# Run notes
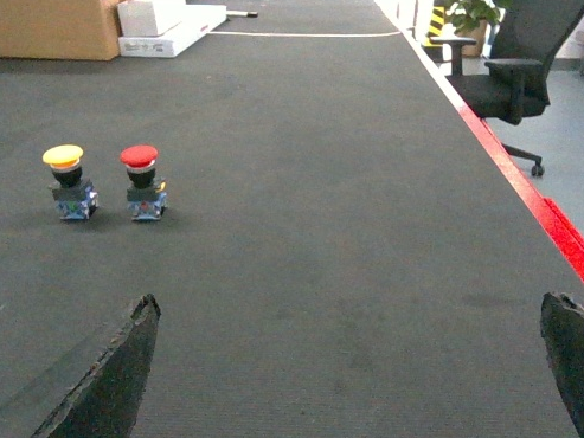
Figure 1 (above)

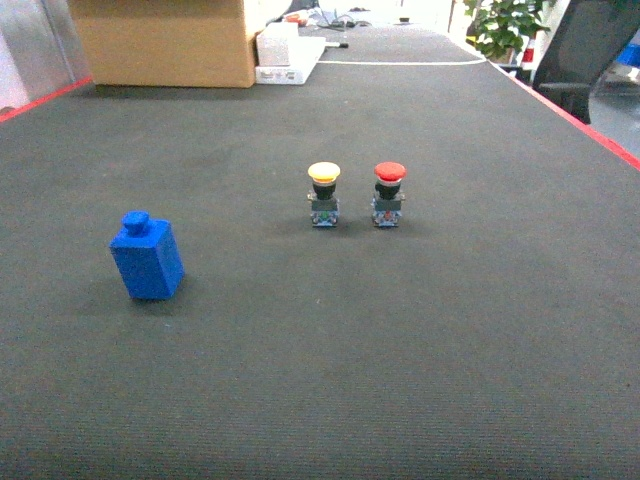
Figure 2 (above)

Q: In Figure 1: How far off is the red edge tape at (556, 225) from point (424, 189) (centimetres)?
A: 15.7
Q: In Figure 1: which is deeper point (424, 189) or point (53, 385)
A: point (424, 189)
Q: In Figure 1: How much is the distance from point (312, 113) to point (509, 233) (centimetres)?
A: 44.1
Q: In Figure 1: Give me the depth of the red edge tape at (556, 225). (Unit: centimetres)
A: 53.7
